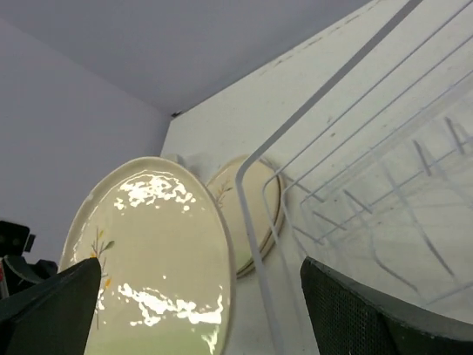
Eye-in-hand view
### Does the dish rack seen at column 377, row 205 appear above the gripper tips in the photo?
yes

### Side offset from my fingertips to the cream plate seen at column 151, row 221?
left: 3.6 cm

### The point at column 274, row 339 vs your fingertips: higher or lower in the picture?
lower

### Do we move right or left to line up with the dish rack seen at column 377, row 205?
right

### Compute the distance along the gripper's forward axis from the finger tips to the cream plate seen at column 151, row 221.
7.9 cm

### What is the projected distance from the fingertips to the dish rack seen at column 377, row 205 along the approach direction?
15.9 cm

